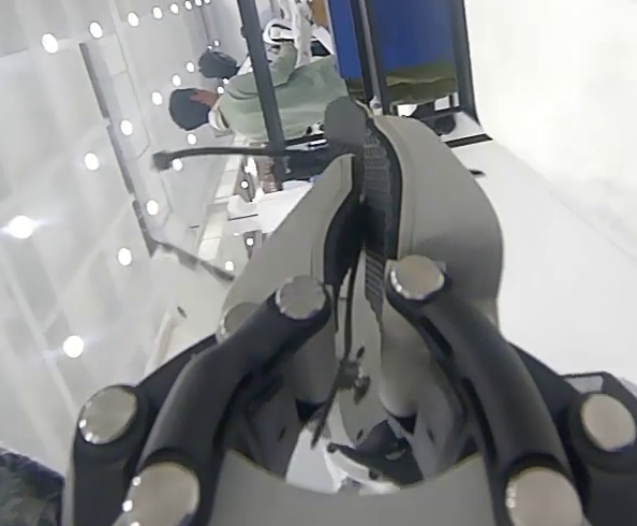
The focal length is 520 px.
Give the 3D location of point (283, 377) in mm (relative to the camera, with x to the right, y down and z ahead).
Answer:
(-5, 18, 90)

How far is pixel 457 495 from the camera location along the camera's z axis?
7.0 cm

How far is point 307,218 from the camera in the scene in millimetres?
113

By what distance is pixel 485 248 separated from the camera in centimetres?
10.0

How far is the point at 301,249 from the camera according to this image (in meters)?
0.109

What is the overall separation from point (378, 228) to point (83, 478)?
7.1 centimetres

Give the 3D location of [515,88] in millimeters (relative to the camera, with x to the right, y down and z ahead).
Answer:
(282, -238, 675)

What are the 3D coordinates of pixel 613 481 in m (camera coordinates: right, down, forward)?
(0.040, 0.029, 0.072)

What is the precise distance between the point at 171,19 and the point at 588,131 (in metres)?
6.181

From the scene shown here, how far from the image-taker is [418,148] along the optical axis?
0.356 feet

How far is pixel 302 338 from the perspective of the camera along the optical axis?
90 millimetres

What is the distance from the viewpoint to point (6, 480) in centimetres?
57.4

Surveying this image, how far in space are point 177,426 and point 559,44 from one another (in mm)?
597

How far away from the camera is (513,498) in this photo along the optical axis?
0.065 m

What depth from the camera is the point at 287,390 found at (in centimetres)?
9.2

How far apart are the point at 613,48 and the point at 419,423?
478 mm

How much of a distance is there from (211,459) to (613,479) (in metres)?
0.053

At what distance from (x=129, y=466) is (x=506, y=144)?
781 millimetres
